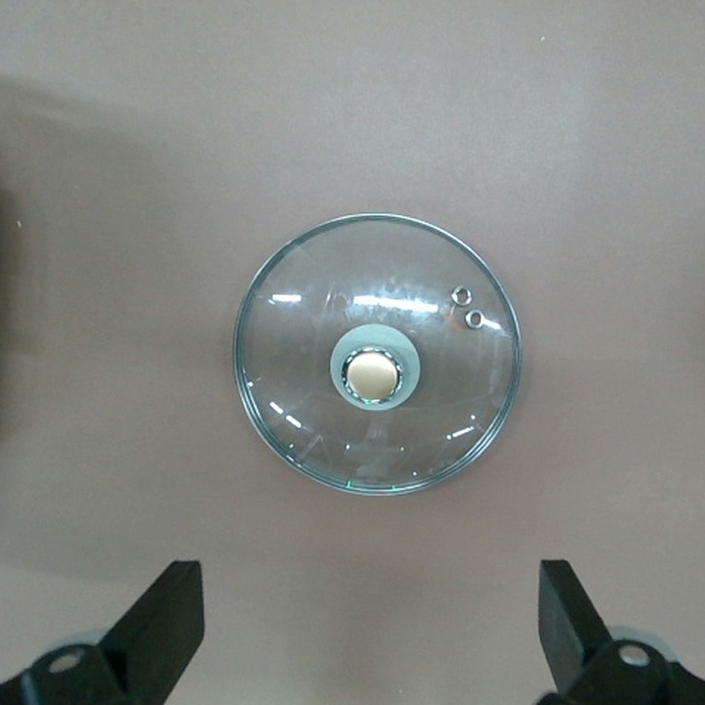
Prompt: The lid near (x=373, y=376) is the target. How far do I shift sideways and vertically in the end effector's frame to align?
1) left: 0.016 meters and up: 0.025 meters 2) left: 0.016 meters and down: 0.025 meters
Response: 1) left: 0.016 meters and up: 0.025 meters

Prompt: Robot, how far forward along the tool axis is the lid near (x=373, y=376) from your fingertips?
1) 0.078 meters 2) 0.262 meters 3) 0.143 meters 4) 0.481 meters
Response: 2) 0.262 meters

